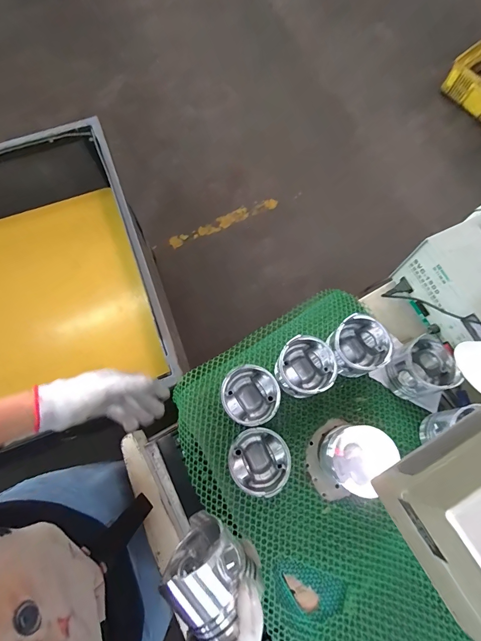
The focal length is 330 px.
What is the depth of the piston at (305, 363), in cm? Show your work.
Edges: (300, 335), (301, 398)
Actual size ≈ 10.5 cm
Apparent size = √((301 − 300)² + (398 − 335)²) = 63 px
Distance = focal length × actual size ÷ apparent size = 330 × 10.5 ÷ 63 = 55.0 cm
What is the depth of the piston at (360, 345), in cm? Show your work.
Edges: (335, 357), (391, 337)
Actual size ≈ 10.1 cm
Apparent size = √((391 − 335)² + (357 − 337)²) = 59 px
Distance = focal length × actual size ÷ apparent size = 330 × 10.1 ÷ 59 = 56.5 cm
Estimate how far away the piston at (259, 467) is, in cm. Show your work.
Edges: (259, 427), (259, 497)
Actual size ≈ 10.9 cm
Apparent size = 497 − 427 = 70 px
Distance = focal length × actual size ÷ apparent size = 330 × 10.9 ÷ 70 = 51.4 cm
